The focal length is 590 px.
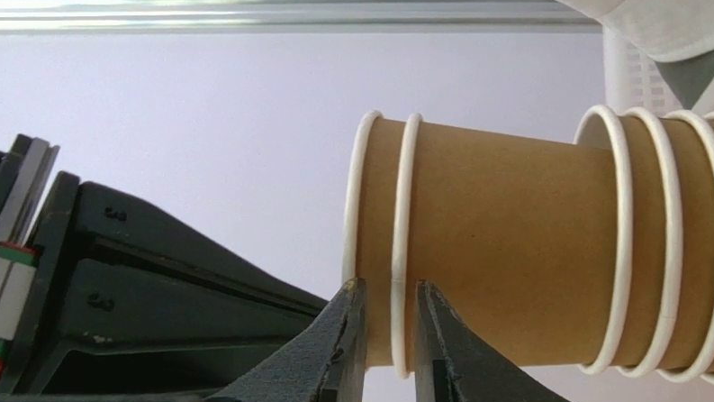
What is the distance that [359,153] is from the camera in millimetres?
160

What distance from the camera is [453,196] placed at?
152 mm

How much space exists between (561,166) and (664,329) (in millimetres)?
51

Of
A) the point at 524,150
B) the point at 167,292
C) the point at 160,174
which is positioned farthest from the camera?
the point at 160,174

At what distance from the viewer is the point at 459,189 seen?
152 millimetres

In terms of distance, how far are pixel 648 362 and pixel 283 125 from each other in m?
0.452

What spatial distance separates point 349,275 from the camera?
15.2cm

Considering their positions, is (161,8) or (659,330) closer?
(659,330)

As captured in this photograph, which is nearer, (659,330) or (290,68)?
(659,330)

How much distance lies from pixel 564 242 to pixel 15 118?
0.607 m

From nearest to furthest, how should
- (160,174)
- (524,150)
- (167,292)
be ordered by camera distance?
(167,292), (524,150), (160,174)

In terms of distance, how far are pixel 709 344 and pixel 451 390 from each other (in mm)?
108

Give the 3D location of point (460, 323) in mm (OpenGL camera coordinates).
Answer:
(20, -24, -112)

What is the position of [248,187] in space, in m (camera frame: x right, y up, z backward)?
(-0.100, 0.012, -0.556)

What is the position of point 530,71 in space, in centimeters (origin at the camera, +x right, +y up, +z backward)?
(16.4, 12.1, -54.5)

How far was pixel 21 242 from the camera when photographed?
0.127 meters

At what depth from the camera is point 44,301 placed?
11.2 cm

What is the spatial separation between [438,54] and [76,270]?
1.591ft

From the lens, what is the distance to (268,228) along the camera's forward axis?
0.545m

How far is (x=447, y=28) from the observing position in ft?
1.861

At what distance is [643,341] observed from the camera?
0.507 ft

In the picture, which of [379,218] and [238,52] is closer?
[379,218]
